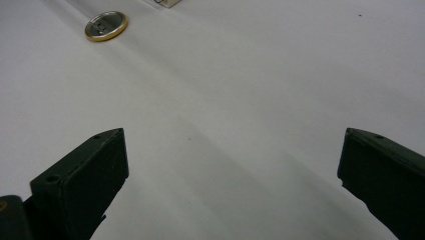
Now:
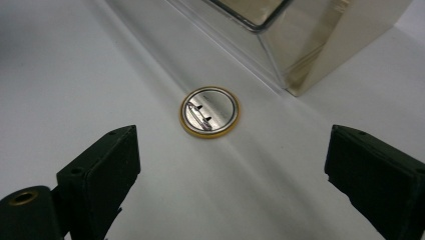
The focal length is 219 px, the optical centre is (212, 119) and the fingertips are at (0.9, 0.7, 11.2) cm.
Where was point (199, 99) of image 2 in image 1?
[99, 20]
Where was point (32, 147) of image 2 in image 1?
out of view
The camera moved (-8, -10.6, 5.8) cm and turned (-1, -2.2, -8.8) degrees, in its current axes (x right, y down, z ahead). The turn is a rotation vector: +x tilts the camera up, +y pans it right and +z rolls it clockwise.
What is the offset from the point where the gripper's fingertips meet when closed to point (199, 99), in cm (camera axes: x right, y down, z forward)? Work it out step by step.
Same point in image 1: (99, 20)
Lens distortion: small
With the camera's turn undone = (99, 20) rotated by (1, 2.2, 8.8) degrees = (125, 2)
Disparity in y = 2 − 99 = -97 px
Pixels from centre = 2 − 119 = -117 px
Depth = (focal length × move down − pixels from centre × move ahead) ÷ disparity = (219 × (-10.6) − (-117) × 5.8) ÷ (-97) = (-2321.4 − (-678.6)) ÷ (-97) = -1642.8 ÷ (-97) = 16.9 cm
Right of the camera = (x − centre x) × depth ÷ focal length = (199 − 212) × 16.9 ÷ 219 = -1.0 cm
Down from the camera = (y − centre y) × depth ÷ focal length = (99 − 119) × 16.9 ÷ 219 = -1.5 cm
From the fingertips = (right, down, depth) − fingertips = (-1.0, -1.5, 16.9) − (0.9, 0.7, 11.2) = (-1.9, -2.2, 5.7) cm
Between the fingers? no
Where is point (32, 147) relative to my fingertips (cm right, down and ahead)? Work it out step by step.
Same point in image 1: out of view, so can't triangulate
Depth by eye ≈ 15.7 cm
Right of the camera = (x − centre x) × depth ÷ focal length = (32 − 212) × 15.7 ÷ 219 = -12.9 cm
Down from the camera = (y − centre y) × depth ÷ focal length = (147 − 119) × 15.7 ÷ 219 = 2.0 cm
From the fingertips = (right, down, depth) − fingertips = (-12.9, 2.0, 15.7) − (0.9, 0.7, 11.2) = (-13.8, 1.3, 4.5) cm
Between the fingers? no
